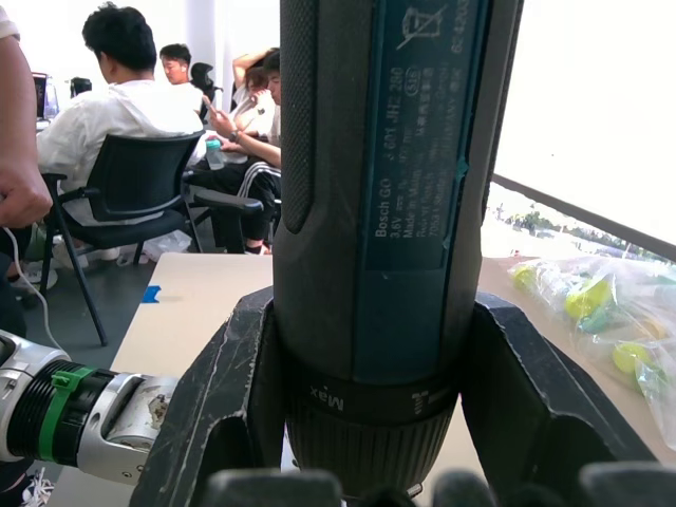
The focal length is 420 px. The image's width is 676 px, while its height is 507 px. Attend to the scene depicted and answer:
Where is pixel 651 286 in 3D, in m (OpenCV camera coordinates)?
(0.414, 0.049, 0.547)

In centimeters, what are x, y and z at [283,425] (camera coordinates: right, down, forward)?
(-1.0, 3.3, 7.8)

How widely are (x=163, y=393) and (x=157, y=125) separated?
131.1 centimetres

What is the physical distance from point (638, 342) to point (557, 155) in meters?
0.743

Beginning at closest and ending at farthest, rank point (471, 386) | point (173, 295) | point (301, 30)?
point (301, 30) → point (471, 386) → point (173, 295)

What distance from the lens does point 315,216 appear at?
0.203 feet

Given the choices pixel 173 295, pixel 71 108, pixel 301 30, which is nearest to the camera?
pixel 301 30

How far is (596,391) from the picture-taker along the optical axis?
0.059m

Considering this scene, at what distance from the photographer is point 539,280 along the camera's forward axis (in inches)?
23.40

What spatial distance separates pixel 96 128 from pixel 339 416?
148.3 centimetres

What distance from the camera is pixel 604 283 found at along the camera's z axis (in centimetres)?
52.6

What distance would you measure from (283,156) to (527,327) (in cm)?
4.9

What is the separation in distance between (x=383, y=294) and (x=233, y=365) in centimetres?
2.5

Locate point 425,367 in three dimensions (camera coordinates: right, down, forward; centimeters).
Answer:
(1.4, 2.0, 7.0)

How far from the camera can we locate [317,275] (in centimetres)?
6.4

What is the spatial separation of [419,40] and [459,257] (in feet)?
0.102

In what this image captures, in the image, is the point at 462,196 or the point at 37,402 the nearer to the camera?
the point at 462,196

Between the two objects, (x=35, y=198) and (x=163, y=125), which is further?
(x=163, y=125)

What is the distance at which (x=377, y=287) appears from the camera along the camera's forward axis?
62mm

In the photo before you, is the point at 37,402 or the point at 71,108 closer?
the point at 37,402

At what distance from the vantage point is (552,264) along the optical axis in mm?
619

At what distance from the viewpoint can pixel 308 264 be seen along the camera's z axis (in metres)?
0.065

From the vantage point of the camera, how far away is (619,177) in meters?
0.895
